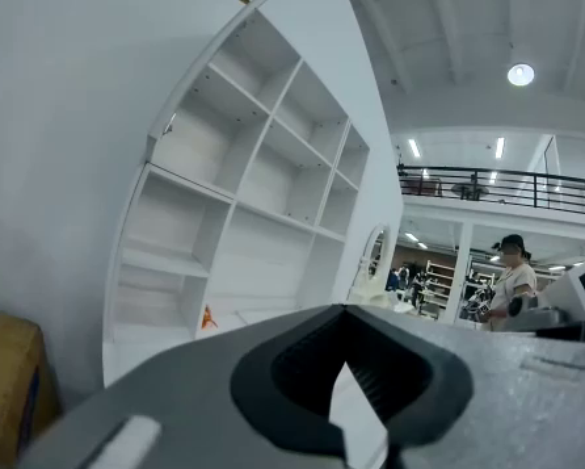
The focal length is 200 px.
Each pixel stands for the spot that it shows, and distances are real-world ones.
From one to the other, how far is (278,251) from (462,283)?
3504mm

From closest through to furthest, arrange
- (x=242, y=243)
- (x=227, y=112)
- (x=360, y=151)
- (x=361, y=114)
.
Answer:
1. (x=227, y=112)
2. (x=242, y=243)
3. (x=360, y=151)
4. (x=361, y=114)

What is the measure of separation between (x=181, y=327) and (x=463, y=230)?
155.75 inches

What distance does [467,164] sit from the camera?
3831mm

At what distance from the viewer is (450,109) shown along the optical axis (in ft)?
8.909

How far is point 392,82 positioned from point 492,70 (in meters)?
2.243

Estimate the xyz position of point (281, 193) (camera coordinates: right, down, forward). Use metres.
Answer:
(-0.058, -0.199, 0.971)

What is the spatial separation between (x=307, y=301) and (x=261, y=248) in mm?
427

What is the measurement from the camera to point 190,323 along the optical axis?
2.099 feet

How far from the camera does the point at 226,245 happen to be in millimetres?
859

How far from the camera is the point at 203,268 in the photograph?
629mm

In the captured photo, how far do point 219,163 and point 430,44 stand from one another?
4.433m

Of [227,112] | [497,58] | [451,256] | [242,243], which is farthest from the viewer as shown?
[451,256]

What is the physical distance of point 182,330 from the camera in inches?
25.25

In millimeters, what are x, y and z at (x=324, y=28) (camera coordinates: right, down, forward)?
(121, -1235, 807)

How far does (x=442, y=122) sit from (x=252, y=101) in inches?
169.55

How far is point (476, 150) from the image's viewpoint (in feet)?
10.638

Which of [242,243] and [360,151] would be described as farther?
[360,151]

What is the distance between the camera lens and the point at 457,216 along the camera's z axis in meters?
2.745

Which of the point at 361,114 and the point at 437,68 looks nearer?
the point at 361,114

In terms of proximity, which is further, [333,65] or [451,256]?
[451,256]

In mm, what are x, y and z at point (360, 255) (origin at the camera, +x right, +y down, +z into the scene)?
(578, 194, 1648)

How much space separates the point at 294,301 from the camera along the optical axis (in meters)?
1.208
